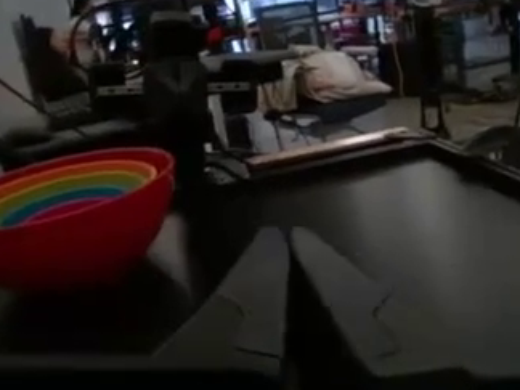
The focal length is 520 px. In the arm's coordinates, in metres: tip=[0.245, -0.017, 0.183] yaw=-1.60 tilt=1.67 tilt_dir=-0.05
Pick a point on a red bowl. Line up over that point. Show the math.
Red bowl: at (73, 249)
Going straight down, the gripper lands: below the image
Offset right in the image ≈ -0.174 m
Offset up in the image ≈ 0.324 m
Image right, in the arm's axes = (cos(yaw), sin(yaw)) = (cos(-1.60), sin(-1.60)) = (-0.029, -1.000)
Image up, in the arm's axes = (-sin(yaw), cos(yaw)) = (1.000, -0.029)
Move = offset right × image right + offset up × image up = -0.174 × (-0.029, -1.000) + 0.324 × (1.000, -0.029) = (0.329, 0.165) m
New position = tip + move = (0.245, -0.017) + (0.329, 0.165) = (0.574, 0.148) m
Distance to move = √(0.329² + 0.165²) = 0.368 m
Lined up before the move (within 0.02 m)? 0.368 ≥ 0.02, so no
